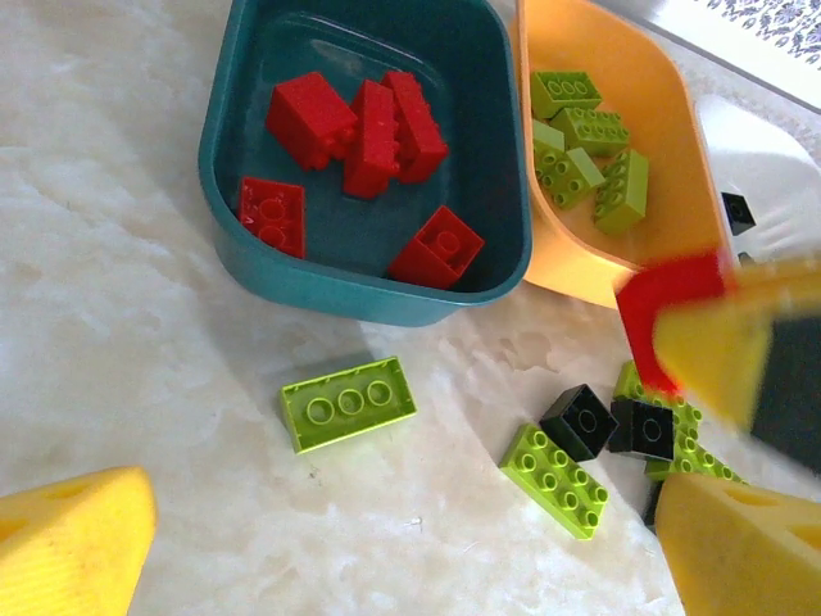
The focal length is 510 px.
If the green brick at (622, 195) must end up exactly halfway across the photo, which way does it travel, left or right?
Left.
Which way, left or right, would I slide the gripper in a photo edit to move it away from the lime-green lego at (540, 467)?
Left.
